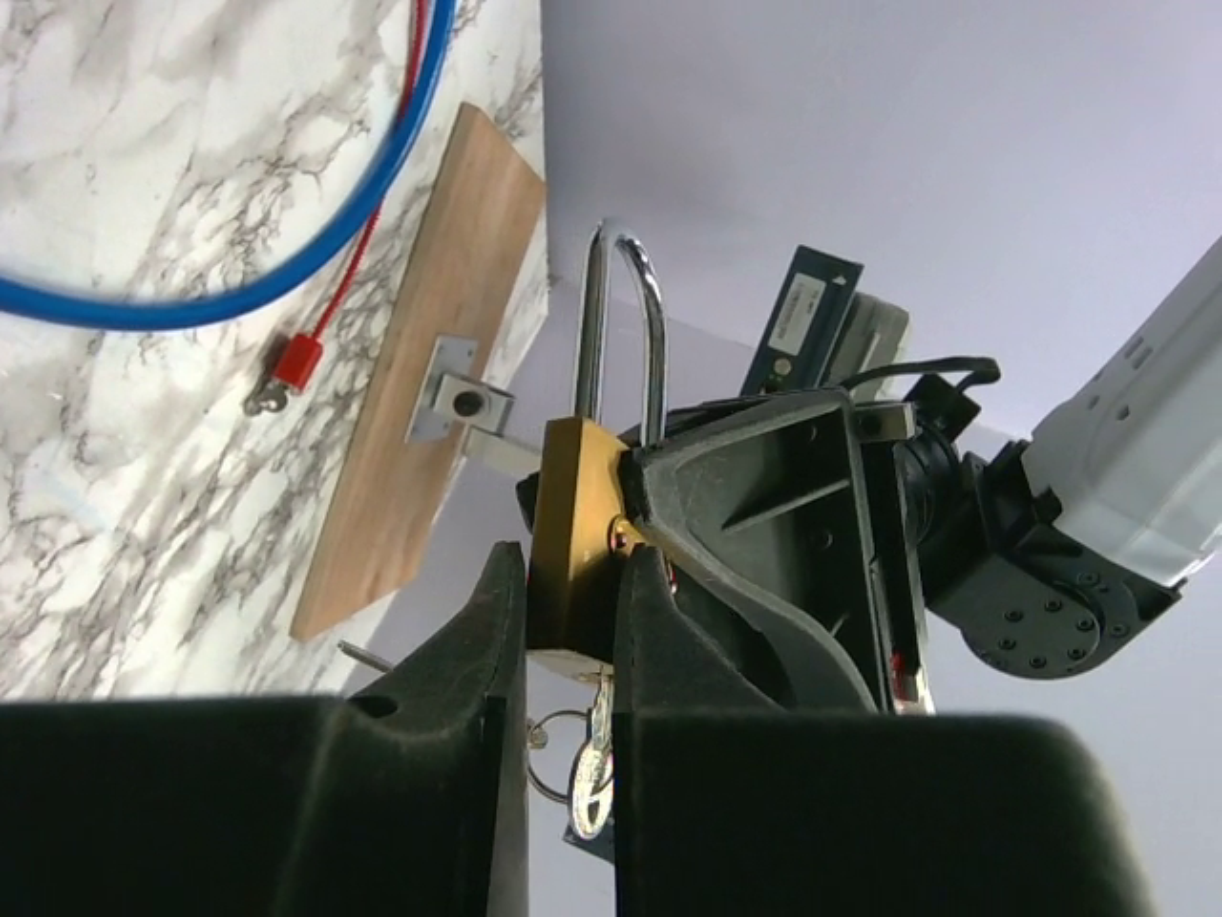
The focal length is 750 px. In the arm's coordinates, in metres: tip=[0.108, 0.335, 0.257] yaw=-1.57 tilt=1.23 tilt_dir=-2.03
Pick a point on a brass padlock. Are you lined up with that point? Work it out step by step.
Brass padlock: at (583, 533)
Spot straight below the gripper: left of the image
Error right in the image: about 0.003 m
Error up in the image: about 0.013 m
Image right, in the arm's axes = (cos(yaw), sin(yaw)) = (cos(-1.57), sin(-1.57)) = (0.001, -1.000)
Image up, in the arm's axes = (-sin(yaw), cos(yaw)) = (1.000, 0.001)
Move = error right * image right + error up * image up = 0.003 * (0.001, -1.000) + 0.013 * (1.000, 0.001) = (0.013, -0.003) m
Goal = tip + move = (0.108, 0.335) + (0.013, -0.003) = (0.121, 0.332) m
Distance to move = sqrt(0.013^2 + (-0.003)^2) = 0.013 m
Lined up (within 0.02 m)? 0.013 < 0.02, so yes
